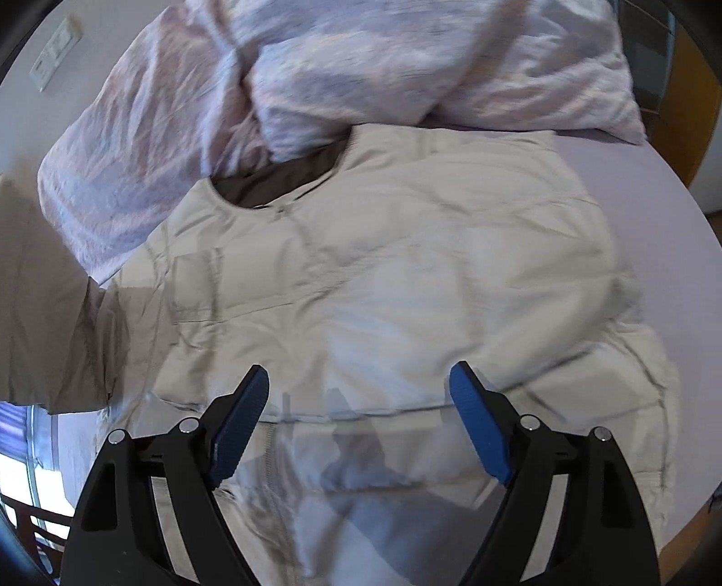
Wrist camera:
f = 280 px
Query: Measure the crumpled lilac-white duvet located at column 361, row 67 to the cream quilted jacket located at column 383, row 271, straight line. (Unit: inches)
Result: 8.3 inches.
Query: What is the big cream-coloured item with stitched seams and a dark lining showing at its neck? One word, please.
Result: Jacket
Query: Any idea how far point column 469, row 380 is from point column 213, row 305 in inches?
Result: 7.2 inches.
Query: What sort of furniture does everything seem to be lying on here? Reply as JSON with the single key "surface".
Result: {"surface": "bed"}
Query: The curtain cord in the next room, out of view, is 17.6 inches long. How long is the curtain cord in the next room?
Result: The curtain cord in the next room is 17.6 inches long.
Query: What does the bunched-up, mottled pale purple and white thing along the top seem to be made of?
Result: Soft, fluffy fabric
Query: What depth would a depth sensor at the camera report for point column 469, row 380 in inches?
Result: 3.6 inches.
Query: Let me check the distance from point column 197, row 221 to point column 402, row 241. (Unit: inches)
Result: 8.6 inches.
